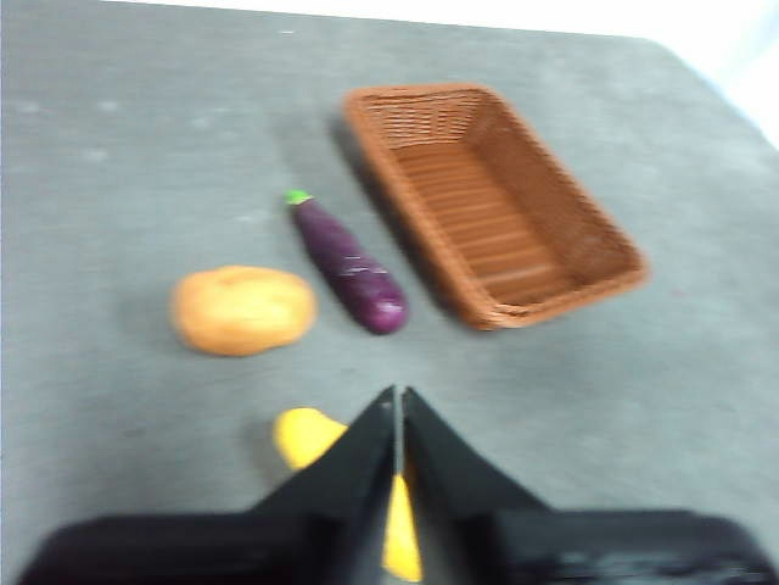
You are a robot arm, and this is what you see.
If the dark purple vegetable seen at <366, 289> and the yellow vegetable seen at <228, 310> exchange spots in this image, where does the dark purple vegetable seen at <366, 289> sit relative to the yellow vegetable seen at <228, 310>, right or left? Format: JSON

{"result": "left"}

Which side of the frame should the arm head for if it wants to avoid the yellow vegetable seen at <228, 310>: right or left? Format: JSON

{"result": "right"}

